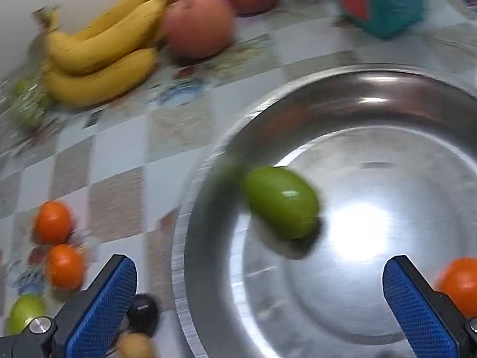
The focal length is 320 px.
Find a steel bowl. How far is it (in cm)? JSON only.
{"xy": [416, 167], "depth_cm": 19.4}
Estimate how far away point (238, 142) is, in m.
0.213
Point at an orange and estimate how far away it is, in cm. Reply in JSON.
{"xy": [468, 280], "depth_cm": 12.5}
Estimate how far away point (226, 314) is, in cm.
17.3
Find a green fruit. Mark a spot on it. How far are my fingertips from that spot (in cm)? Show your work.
Where the fingertips would meet: pixel (259, 258), depth ≈ 12.9 cm
Green fruit: pixel (280, 198), depth ≈ 17.7 cm
Ahead = object depth - fingertip depth = 17.7 - 12.9 = 4.8 cm
Right of the fingertips ≈ 1.2 cm
Down from the fingertips ≈ -2.1 cm
Straight-line distance = sqrt(ahead^2 + right^2 + down^2) = sqrt(4.8^2 + 1.2^2 + (-2.1)^2) = 5.4 cm
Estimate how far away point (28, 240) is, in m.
0.271
